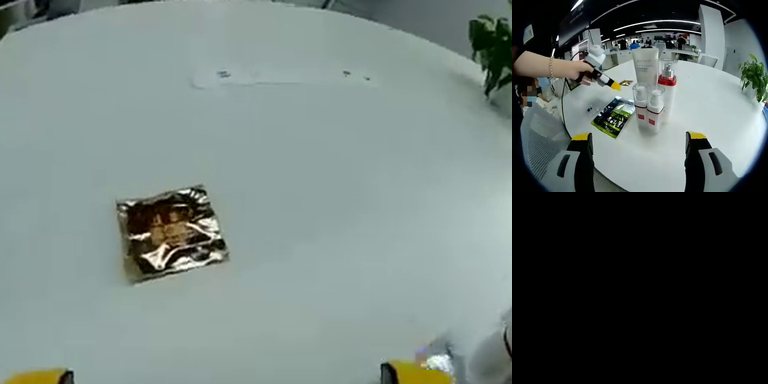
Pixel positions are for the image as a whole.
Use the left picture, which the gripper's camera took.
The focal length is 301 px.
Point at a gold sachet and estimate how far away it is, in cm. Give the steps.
Pixel: (171, 233)
Edge pixels: (123, 243), (218, 222)
Span in pixels = sqrt((218 - 123)^2 + (243 - 222)^2) = 97 px
True span ≈ 6.3 cm
Distance = focal length * true span / span in pixels = 301 * 6.3 / 97 = 19.5 cm
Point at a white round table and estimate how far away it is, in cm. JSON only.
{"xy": [296, 162], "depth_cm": 24.3}
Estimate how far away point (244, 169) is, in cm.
23.3
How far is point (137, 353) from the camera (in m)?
0.147
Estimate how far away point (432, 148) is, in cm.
28.9
